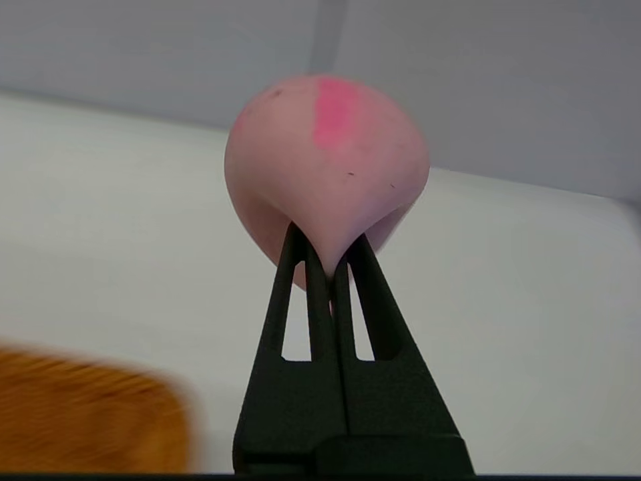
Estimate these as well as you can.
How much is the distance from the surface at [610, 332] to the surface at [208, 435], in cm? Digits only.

34.2

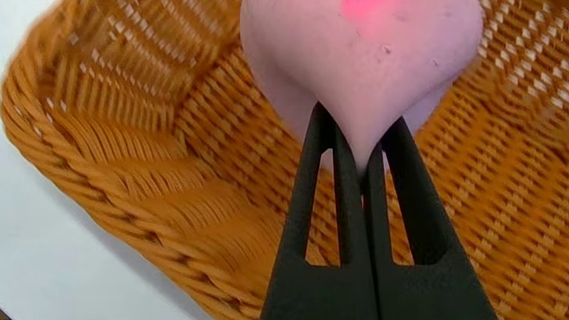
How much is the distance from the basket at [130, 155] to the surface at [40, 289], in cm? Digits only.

8.1

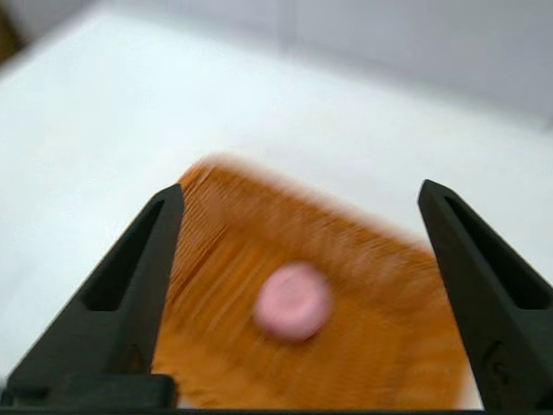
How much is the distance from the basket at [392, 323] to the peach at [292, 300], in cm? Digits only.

10.1

